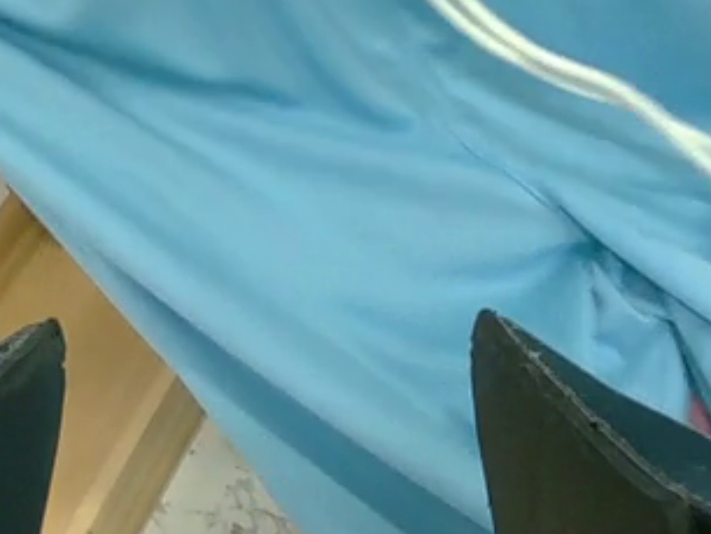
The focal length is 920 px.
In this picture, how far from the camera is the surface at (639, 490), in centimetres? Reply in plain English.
Measured from the camera, the surface at (639, 490) is 8.5 cm away.

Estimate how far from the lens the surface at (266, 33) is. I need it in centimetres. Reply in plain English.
By my estimate, the surface at (266, 33) is 36.8 cm from the camera.

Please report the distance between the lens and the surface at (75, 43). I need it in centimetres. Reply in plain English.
The depth of the surface at (75, 43) is 35.5 cm.

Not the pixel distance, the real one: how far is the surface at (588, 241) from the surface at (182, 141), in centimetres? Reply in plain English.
The estimated distance from the surface at (182, 141) to the surface at (588, 241) is 17.1 cm.

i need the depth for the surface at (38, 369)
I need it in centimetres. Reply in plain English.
The range from the camera to the surface at (38, 369) is 13.0 cm.

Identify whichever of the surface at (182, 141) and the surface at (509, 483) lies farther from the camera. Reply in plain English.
As for the surface at (182, 141) and the surface at (509, 483), the farther away is the surface at (182, 141).

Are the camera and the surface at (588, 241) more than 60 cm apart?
no

